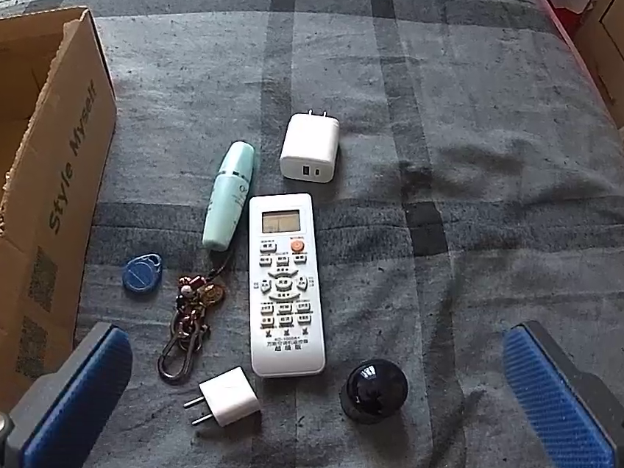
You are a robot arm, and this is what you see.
- If the robot exchanged the positions of the blue tag at (x=143, y=274) and the white remote, would the white remote appear on the left or right of the blue tag at (x=143, y=274)?
- left
- Were the blue tag at (x=143, y=274) exchanged with an item placed at the very middle of the picture, in which direction, right or left, would the item be carried?
- left
